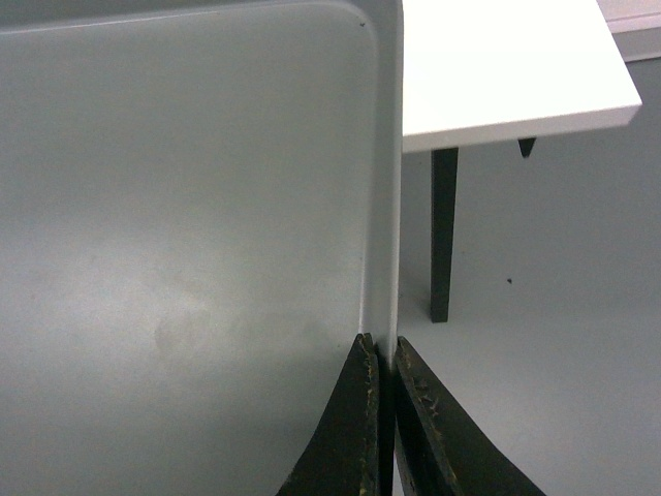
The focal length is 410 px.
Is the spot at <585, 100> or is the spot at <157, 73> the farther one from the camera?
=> spot at <585, 100>
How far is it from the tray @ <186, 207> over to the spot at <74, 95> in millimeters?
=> 69
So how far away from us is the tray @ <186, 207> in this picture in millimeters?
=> 128
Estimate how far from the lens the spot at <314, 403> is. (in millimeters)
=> 104
